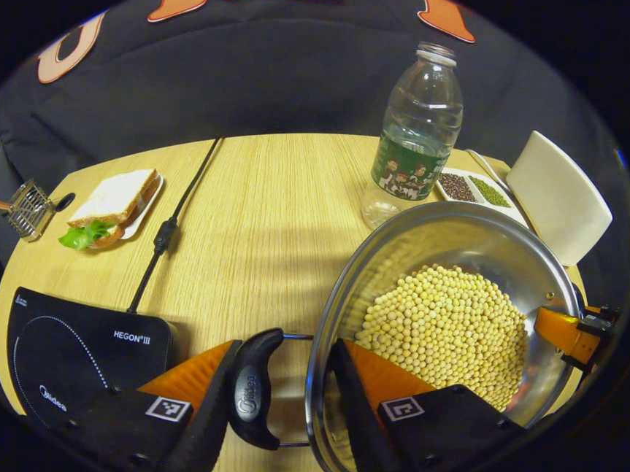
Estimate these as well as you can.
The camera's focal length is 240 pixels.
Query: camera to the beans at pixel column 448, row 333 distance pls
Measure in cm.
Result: 15.5 centimetres
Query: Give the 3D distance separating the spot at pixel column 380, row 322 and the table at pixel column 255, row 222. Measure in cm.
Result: 16.8 centimetres
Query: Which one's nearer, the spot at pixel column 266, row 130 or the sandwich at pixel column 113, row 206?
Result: the sandwich at pixel column 113, row 206
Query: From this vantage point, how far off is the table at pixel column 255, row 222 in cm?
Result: 24.4 centimetres
